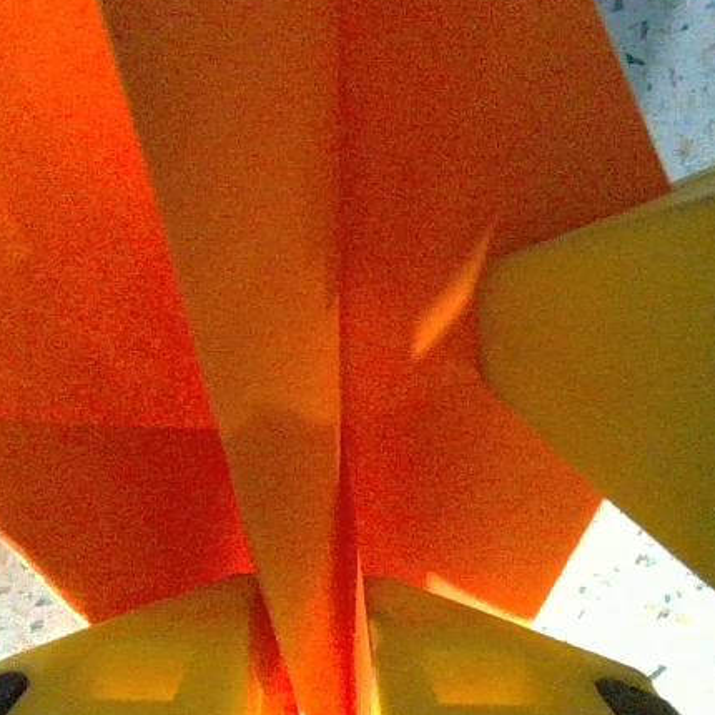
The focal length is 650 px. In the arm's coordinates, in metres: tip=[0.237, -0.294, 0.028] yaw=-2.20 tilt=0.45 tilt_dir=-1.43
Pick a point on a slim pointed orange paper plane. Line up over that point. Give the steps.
Slim pointed orange paper plane: at (155, 336)
Spot straight below the gripper: (309, 611)
Gap right in the image ≈ -0.019 m
Gap up in the image ≈ 0.039 m
Image right, in the arm's axes = (cos(yaw), sin(yaw)) = (cos(-2.20), sin(-2.20)) = (-0.589, -0.808)
Image up, in the arm's axes = (-sin(yaw), cos(yaw)) = (0.808, -0.589)
Move = gap right * image right + gap up * image up = -0.019 * (-0.589, -0.808) + 0.039 * (0.808, -0.589) = (0.043, -0.008) m
New position = tip + move = (0.237, -0.294) + (0.043, -0.008) = (0.280, -0.302) m
Distance to move = sqrt(0.043^2 + (-0.008)^2) = 0.044 m
Lined up before moving (within 0.02 m)? 0.044 >= 0.02, so no
